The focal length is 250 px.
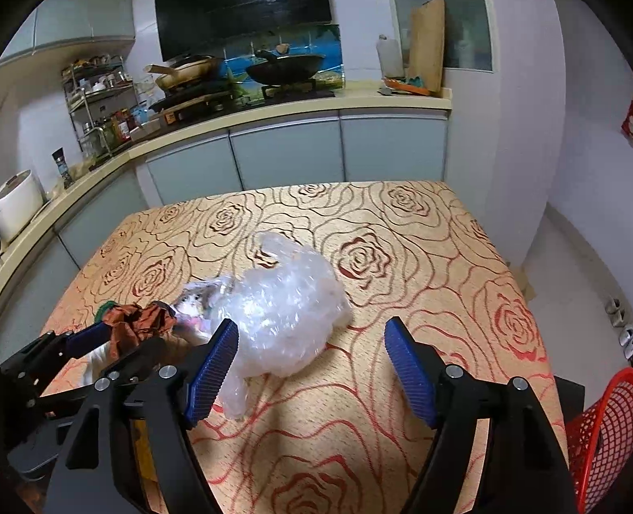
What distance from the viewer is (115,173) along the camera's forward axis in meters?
0.64

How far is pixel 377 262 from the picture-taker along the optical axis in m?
0.24

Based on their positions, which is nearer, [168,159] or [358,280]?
[358,280]

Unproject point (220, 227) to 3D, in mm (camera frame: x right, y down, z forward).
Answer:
(-135, -42, 334)

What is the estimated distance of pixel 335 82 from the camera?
102.4 cm

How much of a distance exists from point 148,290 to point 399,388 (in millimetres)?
284

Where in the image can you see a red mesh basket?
[597,439]

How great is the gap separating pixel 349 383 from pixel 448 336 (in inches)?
3.45

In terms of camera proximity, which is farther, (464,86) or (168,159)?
(168,159)

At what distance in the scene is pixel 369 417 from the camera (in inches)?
5.33

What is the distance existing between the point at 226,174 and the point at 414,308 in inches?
31.45

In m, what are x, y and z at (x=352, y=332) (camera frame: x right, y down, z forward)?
(0.028, 0.060, 0.188)

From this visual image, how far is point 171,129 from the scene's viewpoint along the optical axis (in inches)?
31.38

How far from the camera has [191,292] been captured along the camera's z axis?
19.4cm

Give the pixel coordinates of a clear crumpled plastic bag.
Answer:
[285, 314]

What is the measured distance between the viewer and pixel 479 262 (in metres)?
0.23

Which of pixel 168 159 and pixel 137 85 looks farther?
pixel 137 85

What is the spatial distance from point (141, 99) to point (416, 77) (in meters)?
1.42

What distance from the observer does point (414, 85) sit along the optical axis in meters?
0.71
